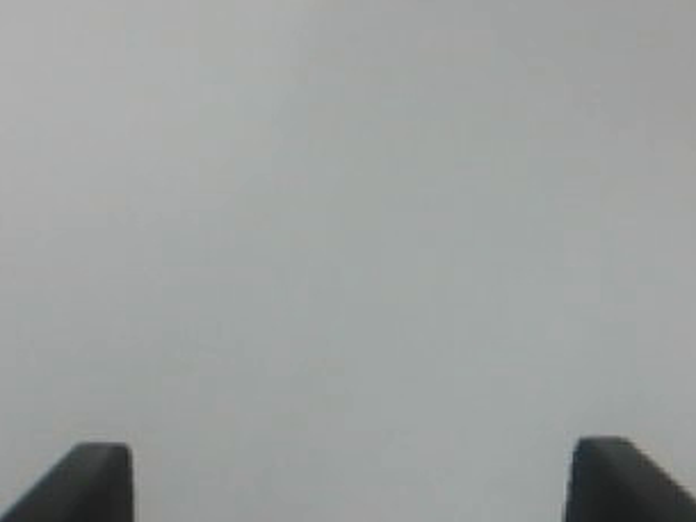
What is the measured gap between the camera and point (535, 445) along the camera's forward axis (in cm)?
35.5

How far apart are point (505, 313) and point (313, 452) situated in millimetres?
79

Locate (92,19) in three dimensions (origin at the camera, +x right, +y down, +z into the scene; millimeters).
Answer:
(-101, -96, 448)

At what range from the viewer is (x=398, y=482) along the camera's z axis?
0.350 m

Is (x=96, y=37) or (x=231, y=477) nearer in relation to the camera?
(x=231, y=477)

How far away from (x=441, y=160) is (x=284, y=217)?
0.201ft

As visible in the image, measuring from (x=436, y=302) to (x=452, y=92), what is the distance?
0.090 meters

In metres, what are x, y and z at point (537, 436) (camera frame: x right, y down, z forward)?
(0.059, 0.054, 0.357)

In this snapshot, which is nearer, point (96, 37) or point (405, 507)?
point (405, 507)

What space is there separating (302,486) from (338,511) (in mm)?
14

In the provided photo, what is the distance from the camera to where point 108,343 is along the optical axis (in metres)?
0.375

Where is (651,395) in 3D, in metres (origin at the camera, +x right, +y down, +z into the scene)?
(0.096, 0.042, 0.363)

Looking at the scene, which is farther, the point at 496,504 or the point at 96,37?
the point at 96,37

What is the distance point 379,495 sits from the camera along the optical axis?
34.7cm

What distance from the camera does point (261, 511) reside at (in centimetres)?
34.5

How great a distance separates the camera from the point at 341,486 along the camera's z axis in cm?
34.9

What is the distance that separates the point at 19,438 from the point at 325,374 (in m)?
0.097

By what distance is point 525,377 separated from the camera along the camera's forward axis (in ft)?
1.204

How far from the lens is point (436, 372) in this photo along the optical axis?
0.368m

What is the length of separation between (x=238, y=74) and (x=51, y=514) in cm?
34.7

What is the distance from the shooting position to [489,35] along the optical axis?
1.448 feet
